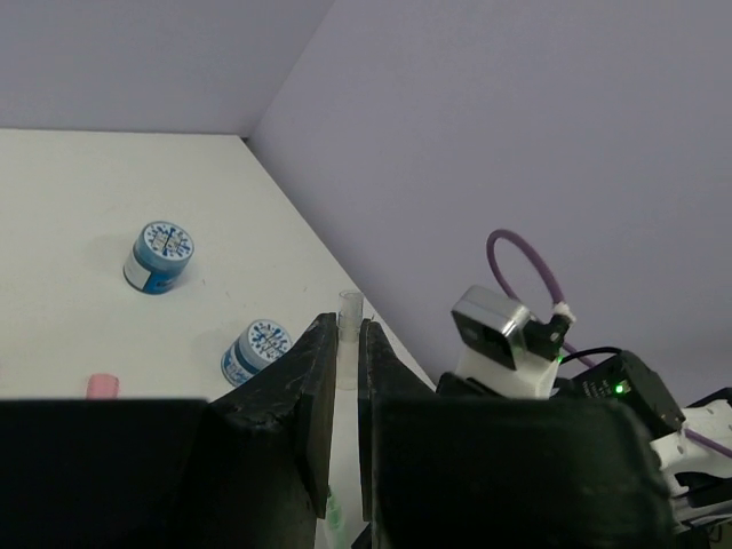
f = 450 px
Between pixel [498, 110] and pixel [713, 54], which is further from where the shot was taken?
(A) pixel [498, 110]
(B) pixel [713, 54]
(A)
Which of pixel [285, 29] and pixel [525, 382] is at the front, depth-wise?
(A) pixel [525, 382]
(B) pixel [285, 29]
(A)
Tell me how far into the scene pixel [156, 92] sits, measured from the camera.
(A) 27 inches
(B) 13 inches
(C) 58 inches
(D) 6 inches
(A)
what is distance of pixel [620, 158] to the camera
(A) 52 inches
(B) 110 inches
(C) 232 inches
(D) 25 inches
(D)
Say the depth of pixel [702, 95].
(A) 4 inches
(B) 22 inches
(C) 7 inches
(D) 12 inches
(B)
